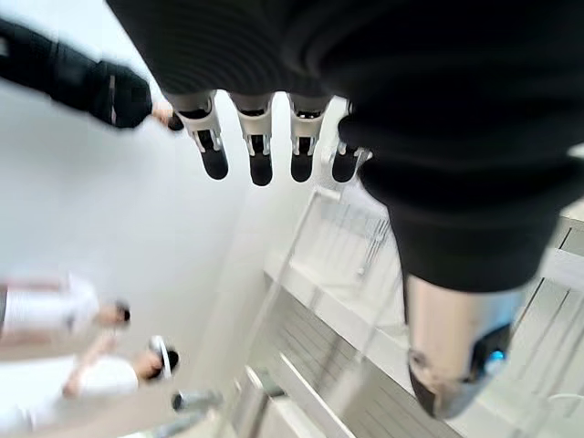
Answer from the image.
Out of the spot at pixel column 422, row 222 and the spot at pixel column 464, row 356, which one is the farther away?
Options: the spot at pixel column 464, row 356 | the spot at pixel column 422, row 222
the spot at pixel column 464, row 356
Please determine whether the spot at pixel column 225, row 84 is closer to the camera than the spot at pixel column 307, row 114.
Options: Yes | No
Yes
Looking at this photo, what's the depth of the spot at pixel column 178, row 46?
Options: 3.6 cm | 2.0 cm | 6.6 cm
6.6 cm
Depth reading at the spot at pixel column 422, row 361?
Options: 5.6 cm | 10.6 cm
10.6 cm
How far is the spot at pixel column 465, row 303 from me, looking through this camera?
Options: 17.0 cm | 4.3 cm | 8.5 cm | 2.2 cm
8.5 cm
